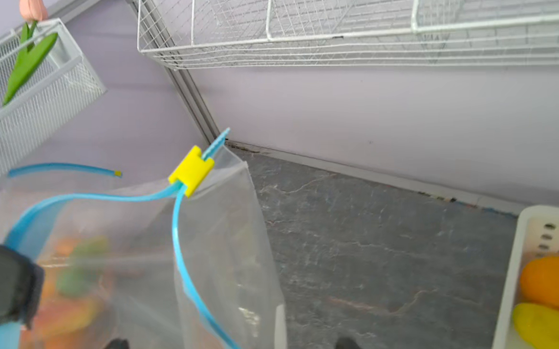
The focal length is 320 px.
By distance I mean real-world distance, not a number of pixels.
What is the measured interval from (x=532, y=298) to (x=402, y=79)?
0.828 feet

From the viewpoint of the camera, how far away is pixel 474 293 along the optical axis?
15.40 inches

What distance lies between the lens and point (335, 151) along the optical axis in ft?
1.906

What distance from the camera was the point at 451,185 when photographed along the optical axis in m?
0.498

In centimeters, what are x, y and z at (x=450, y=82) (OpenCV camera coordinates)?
(18.8, -9.7, 40.3)

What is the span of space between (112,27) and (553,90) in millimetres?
630

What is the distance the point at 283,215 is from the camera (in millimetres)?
546

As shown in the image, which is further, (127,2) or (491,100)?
(127,2)

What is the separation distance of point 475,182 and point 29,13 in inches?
25.19

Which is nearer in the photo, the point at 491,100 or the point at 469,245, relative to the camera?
the point at 491,100

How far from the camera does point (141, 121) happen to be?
0.630 meters

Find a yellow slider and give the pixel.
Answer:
(191, 170)

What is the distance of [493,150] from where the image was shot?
1.408ft

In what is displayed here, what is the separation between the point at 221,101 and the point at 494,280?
0.524 m

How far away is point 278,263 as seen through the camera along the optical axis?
1.600 ft

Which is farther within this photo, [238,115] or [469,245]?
[238,115]

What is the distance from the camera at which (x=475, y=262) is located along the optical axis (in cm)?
41.5

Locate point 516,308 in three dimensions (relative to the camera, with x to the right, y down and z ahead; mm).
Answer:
(222, 120, 348)
